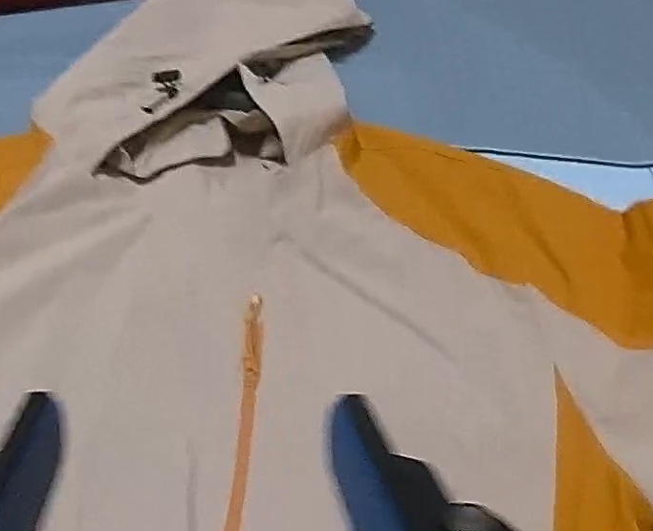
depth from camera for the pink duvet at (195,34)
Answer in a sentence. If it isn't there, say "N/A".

N/A

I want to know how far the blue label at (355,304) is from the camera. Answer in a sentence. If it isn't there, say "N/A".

N/A

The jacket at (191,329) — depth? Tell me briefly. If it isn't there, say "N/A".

Somewhere near 33 cm.

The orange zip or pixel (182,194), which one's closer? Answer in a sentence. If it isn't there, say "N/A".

It's the orange zip.

